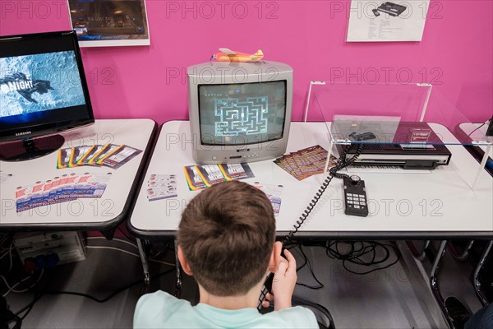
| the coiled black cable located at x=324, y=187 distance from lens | 5.4 feet |
